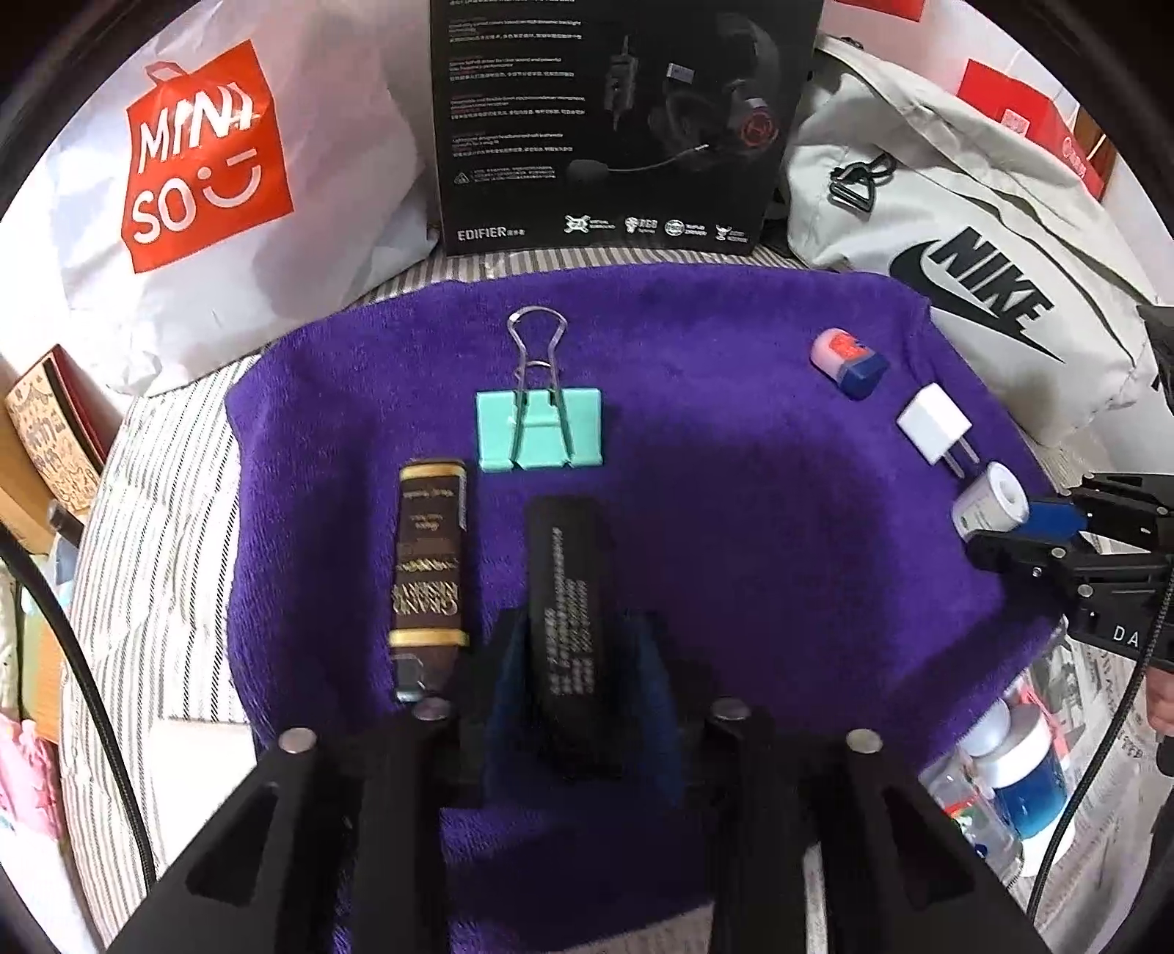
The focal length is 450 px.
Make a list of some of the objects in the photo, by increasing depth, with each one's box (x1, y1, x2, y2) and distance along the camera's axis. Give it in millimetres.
1. mint green binder clip: [476, 305, 602, 472]; 148 mm
2. white power adapter: [897, 383, 979, 479]; 160 mm

